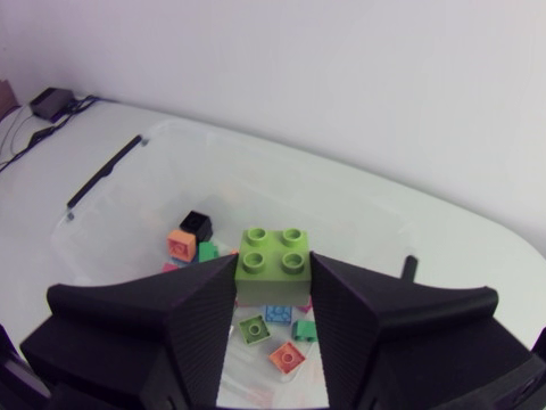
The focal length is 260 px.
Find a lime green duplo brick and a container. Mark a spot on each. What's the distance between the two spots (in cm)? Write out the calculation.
Lime green duplo brick: at (272, 253), depth ≈ 10.8 cm
Container: at (127, 171), depth ≈ 45.3 cm
Gap across the image ≈ 30.0 cm
Depth gap = 45.3 - 10.8 = 34.5 cm
Distance = √(gap across the image² + depth gap²) = √(30.0² + 34.5²) = 45.7 cm
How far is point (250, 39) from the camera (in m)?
0.375
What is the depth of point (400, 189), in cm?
44.7
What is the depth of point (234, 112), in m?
0.507
